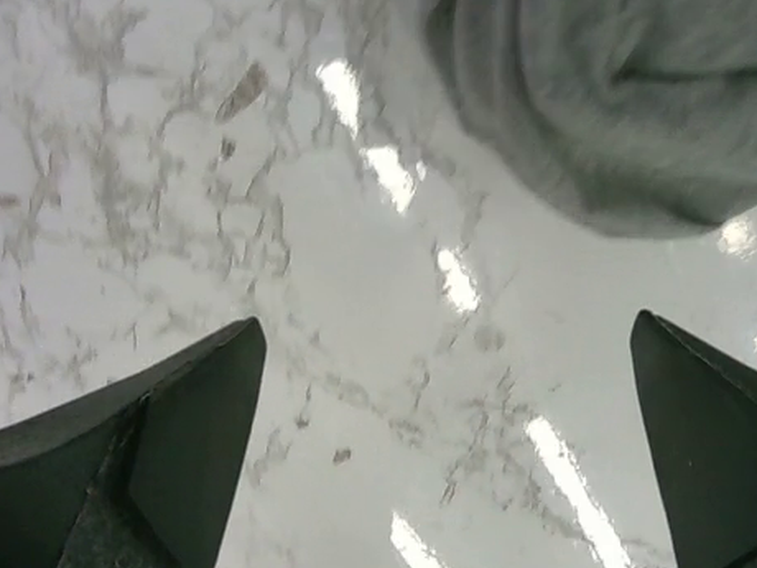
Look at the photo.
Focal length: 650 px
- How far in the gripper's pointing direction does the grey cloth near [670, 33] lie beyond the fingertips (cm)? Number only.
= 5.3
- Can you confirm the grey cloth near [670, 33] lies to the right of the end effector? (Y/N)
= Y
